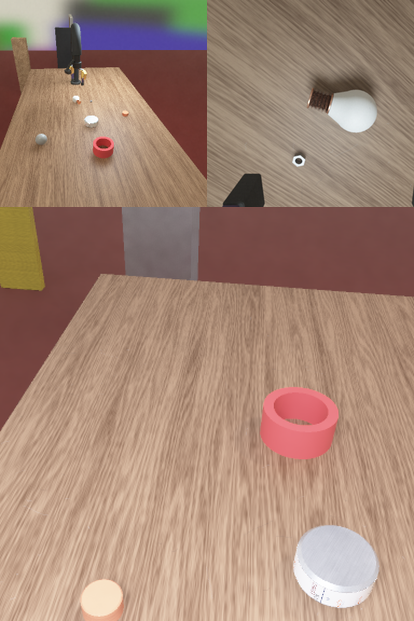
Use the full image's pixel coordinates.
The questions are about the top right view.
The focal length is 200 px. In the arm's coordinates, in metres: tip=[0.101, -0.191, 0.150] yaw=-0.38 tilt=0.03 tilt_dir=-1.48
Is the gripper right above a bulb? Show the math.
Bulb: pixel (346, 108)
Going straight down, the gripper lands at: (336, 115)
Error right in the image ≈ 0.012 m
Error up in the image ≈ 0.009 m
Image right, in the arm's axes = (cos(yaw), sin(yaw)) = (cos(-0.38), sin(-0.38)) = (0.929, -0.371)
Image up, in the arm's axes = (-sin(yaw), cos(yaw)) = (0.371, 0.929)
Move = error right × image right + error up × image up = 0.012 × (0.929, -0.371) + 0.009 × (0.371, 0.929) = (0.014, 0.004) m
Goal = tip + move = (0.101, -0.191) + (0.014, 0.004) = (0.115, -0.187) m
Distance to move = √(0.014² + 0.004²) = 0.015 m
Lined up (within 0.02 m)? 0.015 < 0.02, so yes
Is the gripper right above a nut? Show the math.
Nut: pixel (298, 162)
Going straight down, the gripper lands at: (336, 115)
Error right in the image ≈ -0.055 m
Error up in the image ≈ -0.086 m
Image right, in the arm's axes = (cos(yaw), sin(yaw)) = (cos(-0.38), sin(-0.38)) = (0.929, -0.371)
Image up, in the arm's axes = (-sin(yaw), cos(yaw)) = (0.371, 0.929)
Move = error right × image right + error up × image up = -0.055 × (0.929, -0.371) + (-0.086) × (0.371, 0.929) = (-0.083, -0.059) m
Goal = tip + move = (0.101, -0.191) + (-0.083, -0.059) = (0.018, -0.250) m
Distance to move = √((-0.083)² + (-0.059)²) = 0.102 m
Lined up (within 0.02 m)? 0.102 ≥ 0.02, so no
